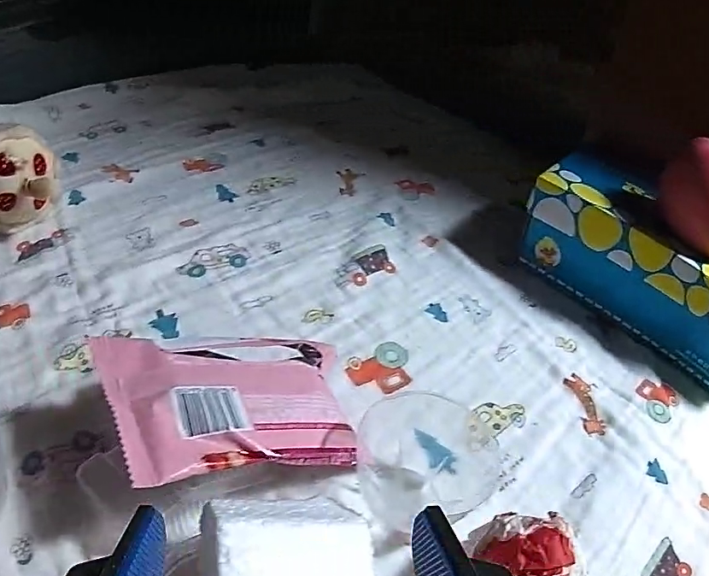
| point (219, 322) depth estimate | 12.4 in. |
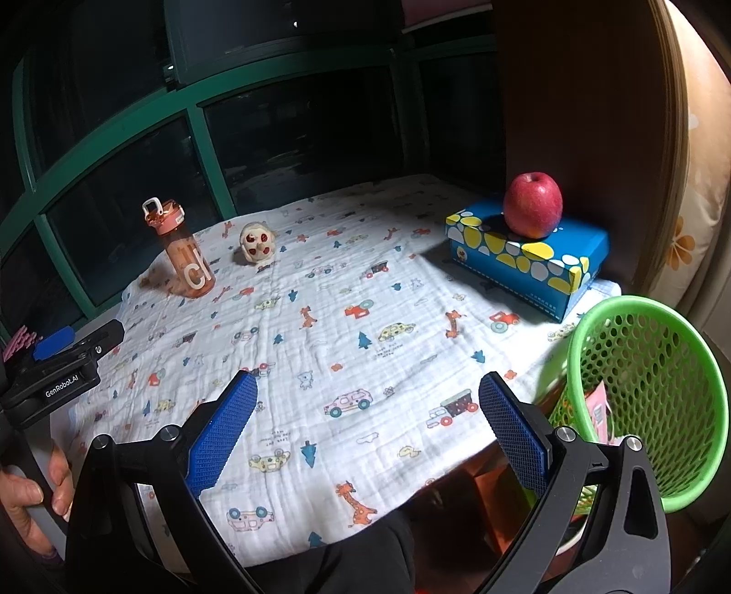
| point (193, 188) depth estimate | 24.5 in. |
